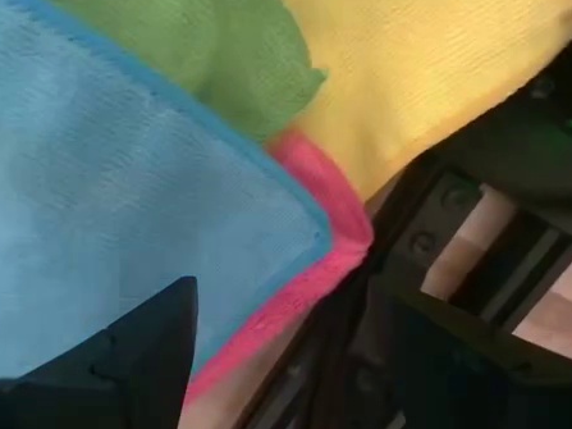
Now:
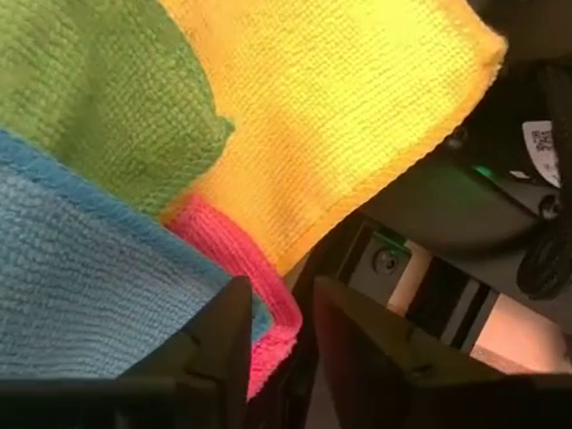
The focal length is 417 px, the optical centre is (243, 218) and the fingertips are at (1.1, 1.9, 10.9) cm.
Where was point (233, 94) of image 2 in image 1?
[334, 49]
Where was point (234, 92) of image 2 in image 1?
[336, 48]
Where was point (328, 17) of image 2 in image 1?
out of view
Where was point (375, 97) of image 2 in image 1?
[458, 51]
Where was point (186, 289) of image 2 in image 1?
[279, 196]
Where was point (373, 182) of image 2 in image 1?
[445, 126]
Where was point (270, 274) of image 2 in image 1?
[351, 197]
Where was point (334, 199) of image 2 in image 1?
[410, 139]
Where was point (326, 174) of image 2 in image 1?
[406, 118]
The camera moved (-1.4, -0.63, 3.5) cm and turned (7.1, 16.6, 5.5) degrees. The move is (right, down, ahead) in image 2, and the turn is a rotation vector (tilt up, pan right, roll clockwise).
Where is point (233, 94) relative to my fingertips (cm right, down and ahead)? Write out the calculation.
In image 1: (334, 49)
Lens distortion: small
Without the rotation = (334, 49) rotated by (-7.1, -16.6, -5.5) degrees = (197, 107)
Shift in x = 197 - 233 = -36 px
Pixels from centre = 197 - 243 = -46 px
Depth = (focal length · move right - pixels from centre · move ahead) / shift = (417 · (-1.4) - (-46) · 3.5) / (-36) = (-583.8 - (-161)) / (-36) = -422.8 / (-36) = 11.7 cm
Right of the camera = (x - centre x) · depth / focal length = (233 - 243) · 11.7 / 417 = -0.3 cm
Down from the camera = (y - centre y) · depth / focal length = (94 - 218) · 11.7 / 417 = -3.5 cm
From the fingertips = (right, down, depth) - fingertips = (-0.3, -3.5, 11.7) - (1.1, 1.9, 10.9) = (-1.4, -5.4, 0.8) cm
Between the fingers? no
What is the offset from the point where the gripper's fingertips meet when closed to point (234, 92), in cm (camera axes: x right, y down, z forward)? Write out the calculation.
In image 1: (336, 48)
Lens distortion: small
Without the rotation = (336, 48) rotated by (-7.1, -16.6, -5.5) degrees = (199, 106)
Shift in x = 199 - 234 = -35 px
Pixels from centre = 199 - 243 = -44 px
Depth = (focal length · move right - pixels from centre · move ahead) / shift = (417 · (-1.4) - (-44) · 3.5) / (-35) = (-583.8 - (-154)) / (-35) = -429.8 / (-35) = 12.3 cm
Right of the camera = (x - centre x) · depth / focal length = (234 - 243) · 12.3 / 417 = -0.3 cm
Down from the camera = (y - centre y) · depth / focal length = (92 - 218) · 12.3 / 417 = -3.7 cm
From the fingertips = (right, down, depth) - fingertips = (-0.3, -3.7, 12.3) - (1.1, 1.9, 10.9) = (-1.4, -5.6, 1.4) cm
Between the fingers? no
